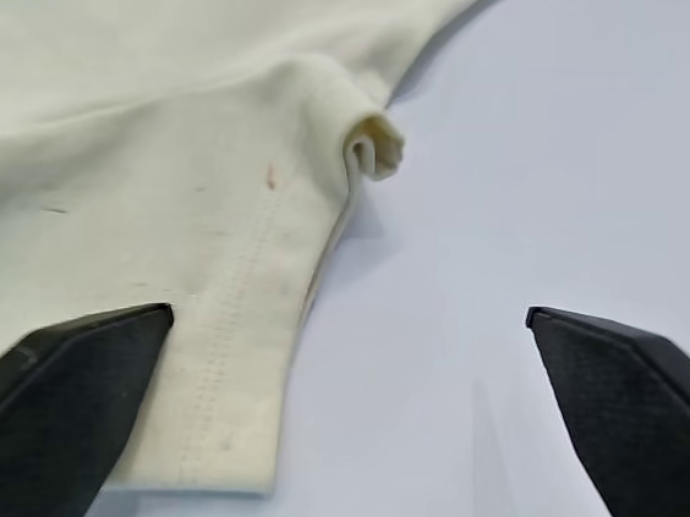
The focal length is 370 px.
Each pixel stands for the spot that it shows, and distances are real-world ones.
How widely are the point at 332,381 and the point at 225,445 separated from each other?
0.033 metres

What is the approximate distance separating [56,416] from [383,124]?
102 mm

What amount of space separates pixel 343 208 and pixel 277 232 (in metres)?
0.022

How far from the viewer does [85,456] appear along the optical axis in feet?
0.220

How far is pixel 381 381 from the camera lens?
111 millimetres

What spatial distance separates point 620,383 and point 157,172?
0.433ft

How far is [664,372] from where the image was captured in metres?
0.056

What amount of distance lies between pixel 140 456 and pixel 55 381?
35 mm

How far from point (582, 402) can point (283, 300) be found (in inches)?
3.07

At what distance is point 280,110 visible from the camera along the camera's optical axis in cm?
12.7

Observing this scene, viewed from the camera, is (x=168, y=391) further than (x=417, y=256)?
No

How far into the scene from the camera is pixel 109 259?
0.109m

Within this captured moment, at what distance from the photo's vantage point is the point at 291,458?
0.315 ft

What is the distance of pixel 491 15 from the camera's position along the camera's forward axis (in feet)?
0.630

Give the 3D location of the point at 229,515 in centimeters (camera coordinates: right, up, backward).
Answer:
(-2.9, -6.4, -8.8)

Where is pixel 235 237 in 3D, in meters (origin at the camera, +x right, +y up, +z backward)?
(-0.033, 0.006, -0.114)

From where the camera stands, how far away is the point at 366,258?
125mm

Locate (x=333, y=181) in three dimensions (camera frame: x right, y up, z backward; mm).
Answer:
(-4, 24, -118)

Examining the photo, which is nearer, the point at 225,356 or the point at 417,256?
the point at 225,356

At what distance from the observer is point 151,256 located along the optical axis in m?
0.111
